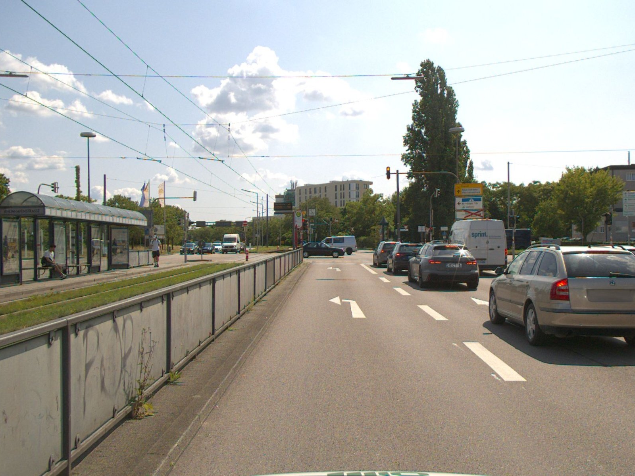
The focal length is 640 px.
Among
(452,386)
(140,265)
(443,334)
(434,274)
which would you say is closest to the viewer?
(452,386)

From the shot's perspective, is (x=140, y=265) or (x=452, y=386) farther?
(x=140, y=265)

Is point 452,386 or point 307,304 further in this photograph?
point 307,304

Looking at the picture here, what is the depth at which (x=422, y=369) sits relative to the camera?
25.4 feet

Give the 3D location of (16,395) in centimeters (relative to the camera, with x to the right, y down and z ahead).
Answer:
(-153, 77, 333)

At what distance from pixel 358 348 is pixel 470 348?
5.28 feet

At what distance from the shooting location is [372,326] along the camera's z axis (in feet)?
37.4

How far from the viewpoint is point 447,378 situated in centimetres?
719

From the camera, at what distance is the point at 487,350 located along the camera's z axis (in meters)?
9.03

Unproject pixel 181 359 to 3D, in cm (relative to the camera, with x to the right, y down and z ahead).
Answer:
(-144, 124, 689)

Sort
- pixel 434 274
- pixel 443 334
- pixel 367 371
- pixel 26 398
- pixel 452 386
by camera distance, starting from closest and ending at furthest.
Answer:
pixel 26 398 → pixel 452 386 → pixel 367 371 → pixel 443 334 → pixel 434 274

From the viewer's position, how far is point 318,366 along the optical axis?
25.3 feet

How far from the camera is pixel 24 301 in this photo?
57.4 ft

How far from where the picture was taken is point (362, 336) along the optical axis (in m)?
10.3

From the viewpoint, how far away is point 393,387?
6.73 meters

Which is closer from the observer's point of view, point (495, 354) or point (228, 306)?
point (495, 354)

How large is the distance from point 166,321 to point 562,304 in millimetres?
5355

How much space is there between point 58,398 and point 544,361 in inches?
245

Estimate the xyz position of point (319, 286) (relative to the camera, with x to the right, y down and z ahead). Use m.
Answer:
(0.07, 1.51, 21.12)

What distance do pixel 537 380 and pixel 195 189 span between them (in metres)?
76.0

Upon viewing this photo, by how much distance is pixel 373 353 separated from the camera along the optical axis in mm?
8771

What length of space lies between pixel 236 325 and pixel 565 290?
5.24 m

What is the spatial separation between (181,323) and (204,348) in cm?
132
